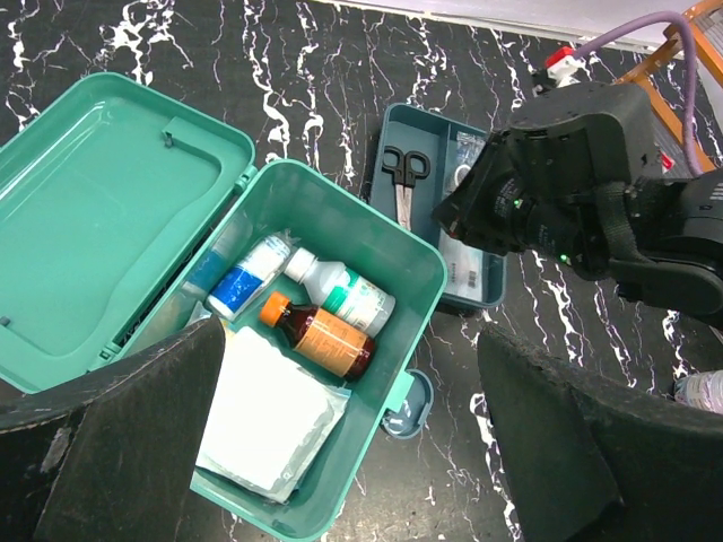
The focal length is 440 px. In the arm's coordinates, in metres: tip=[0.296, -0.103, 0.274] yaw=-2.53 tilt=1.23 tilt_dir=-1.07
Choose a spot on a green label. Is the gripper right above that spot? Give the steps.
Green label: at (347, 279)
Going straight down, the gripper lands at: (273, 384)
Error right in the image ≈ 0.061 m
Error up in the image ≈ 0.094 m
Image right, in the arm's axes = (cos(yaw), sin(yaw)) = (cos(-2.53), sin(-2.53)) = (-0.819, -0.574)
Image up, in the arm's axes = (-sin(yaw), cos(yaw)) = (0.574, -0.819)
Move = error right × image right + error up × image up = 0.061 × (-0.819, -0.574) + 0.094 × (0.574, -0.819) = (0.004, -0.112) m
Goal = tip + move = (0.296, -0.103) + (0.004, -0.112) = (0.300, -0.215) m
Distance to move = √(0.004² + (-0.112)²) = 0.112 m
Lined up (within 0.02 m)? 0.112 ≥ 0.02, so no
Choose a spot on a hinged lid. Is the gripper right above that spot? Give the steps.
Hinged lid: at (116, 180)
Going straight down, the gripper lands at: (273, 384)
Error right in the image ≈ -0.130 m
Error up in the image ≈ 0.149 m
Image right, in the arm's axes = (cos(yaw), sin(yaw)) = (cos(-2.53), sin(-2.53)) = (-0.819, -0.574)
Image up, in the arm's axes = (-sin(yaw), cos(yaw)) = (0.574, -0.819)
Move = error right × image right + error up × image up = -0.130 × (-0.819, -0.574) + 0.149 × (0.574, -0.819) = (0.192, -0.047) m
Goal = tip + move = (0.296, -0.103) + (0.192, -0.047) = (0.488, -0.150) m
Distance to move = √(0.192² + (-0.047)²) = 0.198 m
Lined up (within 0.02 m)? 0.198 ≥ 0.02, so no
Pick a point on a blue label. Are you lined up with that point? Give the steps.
Blue label: at (237, 287)
Going straight down, the gripper lands at: (273, 384)
Error right in the image ≈ -0.030 m
Error up in the image ≈ 0.081 m
Image right, in the arm's axes = (cos(yaw), sin(yaw)) = (cos(-2.53), sin(-2.53)) = (-0.819, -0.574)
Image up, in the arm's axes = (-sin(yaw), cos(yaw)) = (0.574, -0.819)
Move = error right × image right + error up × image up = -0.030 × (-0.819, -0.574) + 0.081 × (0.574, -0.819) = (0.071, -0.049) m
Goal = tip + move = (0.296, -0.103) + (0.071, -0.049) = (0.367, -0.152) m
Distance to move = √(0.071² + (-0.049)²) = 0.086 m
Lined up (within 0.02 m)? 0.086 ≥ 0.02, so no
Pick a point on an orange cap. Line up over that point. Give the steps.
Orange cap: at (275, 307)
Going straight down, the gripper lands at: (273, 384)
Error right in the image ≈ 0.001 m
Error up in the image ≈ 0.066 m
Image right, in the arm's axes = (cos(yaw), sin(yaw)) = (cos(-2.53), sin(-2.53)) = (-0.819, -0.574)
Image up, in the arm's axes = (-sin(yaw), cos(yaw)) = (0.574, -0.819)
Move = error right × image right + error up × image up = 0.001 × (-0.819, -0.574) + 0.066 × (0.574, -0.819) = (0.037, -0.055) m
Goal = tip + move = (0.296, -0.103) + (0.037, -0.055) = (0.333, -0.158) m
Distance to move = √(0.037² + (-0.055)²) = 0.066 m
Lined up before moving (within 0.02 m)? 0.066 ≥ 0.02, so no
